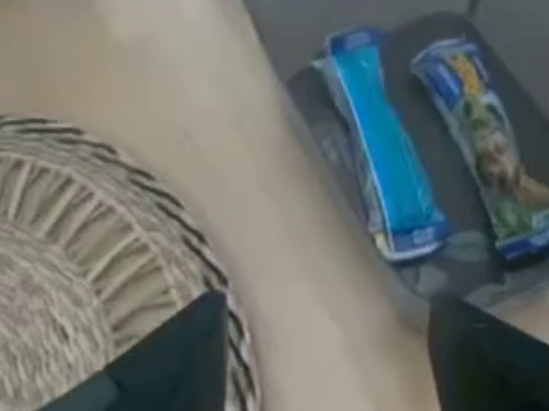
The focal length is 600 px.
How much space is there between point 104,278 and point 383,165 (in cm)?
15.3

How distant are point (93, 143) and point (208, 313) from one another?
0.905 feet

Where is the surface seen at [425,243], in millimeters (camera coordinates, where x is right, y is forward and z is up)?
(73, 289, -18)

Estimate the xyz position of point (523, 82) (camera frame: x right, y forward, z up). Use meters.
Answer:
(0.136, 0.328, 0.067)

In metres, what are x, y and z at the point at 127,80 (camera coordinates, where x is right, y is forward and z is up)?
(-0.091, 0.374, 0.077)

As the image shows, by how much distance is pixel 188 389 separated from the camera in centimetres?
7.1

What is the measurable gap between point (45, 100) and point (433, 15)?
0.791 feet

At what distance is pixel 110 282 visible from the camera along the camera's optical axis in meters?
0.308

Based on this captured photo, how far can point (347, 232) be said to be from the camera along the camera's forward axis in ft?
1.012

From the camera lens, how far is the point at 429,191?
0.296 metres

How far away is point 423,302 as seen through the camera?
0.876ft

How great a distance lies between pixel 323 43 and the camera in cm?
34.2

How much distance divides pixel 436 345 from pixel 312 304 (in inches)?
7.56

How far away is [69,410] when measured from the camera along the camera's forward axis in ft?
0.210

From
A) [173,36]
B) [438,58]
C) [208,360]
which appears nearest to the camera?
[208,360]

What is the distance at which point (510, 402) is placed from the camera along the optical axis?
0.076 meters

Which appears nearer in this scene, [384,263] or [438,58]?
[384,263]

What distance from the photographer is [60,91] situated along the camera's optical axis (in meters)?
0.377

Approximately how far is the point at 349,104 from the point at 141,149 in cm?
12.2

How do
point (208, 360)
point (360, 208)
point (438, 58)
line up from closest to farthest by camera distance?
point (208, 360), point (360, 208), point (438, 58)

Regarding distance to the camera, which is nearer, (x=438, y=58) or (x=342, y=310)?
(x=342, y=310)

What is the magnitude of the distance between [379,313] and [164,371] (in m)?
0.226

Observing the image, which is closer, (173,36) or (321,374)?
(321,374)
